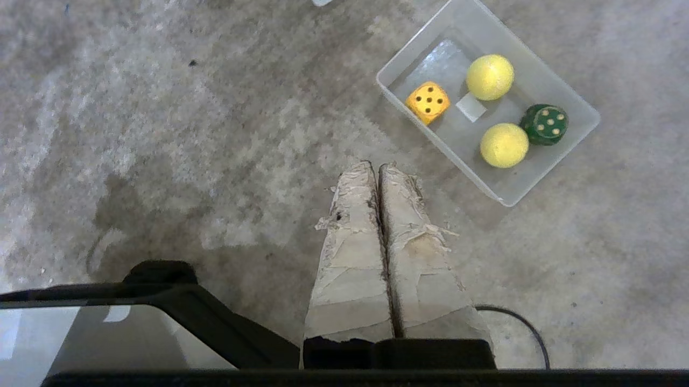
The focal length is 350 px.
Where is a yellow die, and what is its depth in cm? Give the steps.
Position in the image: (427, 102)
Opposite edges: (415, 114), (441, 88)
Span in pixels = √((441 - 415)² + (114 - 88)²) = 37 px
Real span ≈ 5.3 cm
Distance from the camera = focal length · real span / span in pixels = 350 · 5.3 / 37 = 50.1 cm
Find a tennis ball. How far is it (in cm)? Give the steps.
Position in the image: (491, 71)
Opposite edges: (474, 61), (505, 92)
Span in pixels = √((505 - 474)² + (92 - 61)²) = 44 px
Real span ≈ 6.5 cm
Distance from the camera = focal length · real span / span in pixels = 350 · 6.5 / 44 = 51.7 cm
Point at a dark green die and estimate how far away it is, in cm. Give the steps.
Position in the image: (544, 121)
Opposite edges: (541, 144), (546, 104)
Span in pixels = √((546 - 541)² + (144 - 104)²) = 40 px
Real span ≈ 5.7 cm
Distance from the camera = focal length · real span / span in pixels = 350 · 5.7 / 40 = 49.9 cm
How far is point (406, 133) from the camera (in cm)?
56.0
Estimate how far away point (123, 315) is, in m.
0.34
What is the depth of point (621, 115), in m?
0.54
